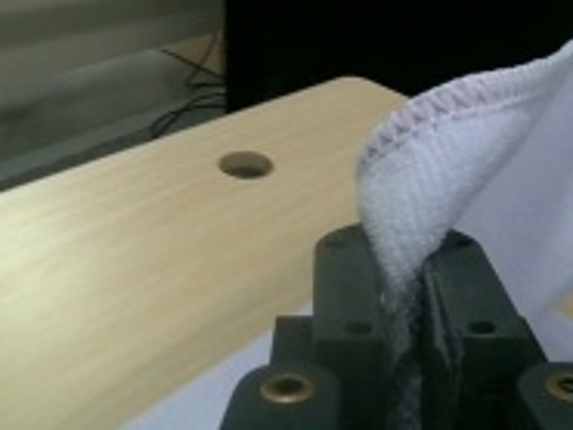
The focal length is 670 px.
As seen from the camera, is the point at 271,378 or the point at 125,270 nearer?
the point at 271,378

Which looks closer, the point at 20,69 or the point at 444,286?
the point at 444,286

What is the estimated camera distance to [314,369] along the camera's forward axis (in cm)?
7.4

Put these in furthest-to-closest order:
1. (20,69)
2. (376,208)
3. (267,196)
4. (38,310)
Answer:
(20,69) > (267,196) > (38,310) > (376,208)

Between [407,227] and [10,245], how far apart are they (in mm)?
445

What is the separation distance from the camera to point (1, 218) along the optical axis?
0.52 meters

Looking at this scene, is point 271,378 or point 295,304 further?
point 295,304

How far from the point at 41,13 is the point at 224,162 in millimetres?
1241

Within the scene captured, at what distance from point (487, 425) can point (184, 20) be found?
6.753 feet

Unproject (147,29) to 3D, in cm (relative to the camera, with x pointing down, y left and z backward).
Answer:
(-51.8, 38.5, -192.5)

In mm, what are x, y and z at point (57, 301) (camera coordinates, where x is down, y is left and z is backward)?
(58, 150, -452)

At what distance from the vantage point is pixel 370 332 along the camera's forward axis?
0.262 feet

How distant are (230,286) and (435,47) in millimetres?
915

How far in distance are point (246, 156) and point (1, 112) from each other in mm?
1372

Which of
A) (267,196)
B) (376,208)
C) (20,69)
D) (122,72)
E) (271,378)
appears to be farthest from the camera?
(122,72)

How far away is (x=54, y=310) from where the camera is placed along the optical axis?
0.45 m

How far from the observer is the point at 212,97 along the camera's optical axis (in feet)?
7.52

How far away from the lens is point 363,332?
0.08m

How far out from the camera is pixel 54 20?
168.5 cm

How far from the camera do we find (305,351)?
8.7cm

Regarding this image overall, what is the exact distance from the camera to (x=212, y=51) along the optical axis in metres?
2.21

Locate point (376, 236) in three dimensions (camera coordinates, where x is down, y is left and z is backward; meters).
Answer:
(0.004, -0.015, -0.108)

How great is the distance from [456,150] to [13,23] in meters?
1.69
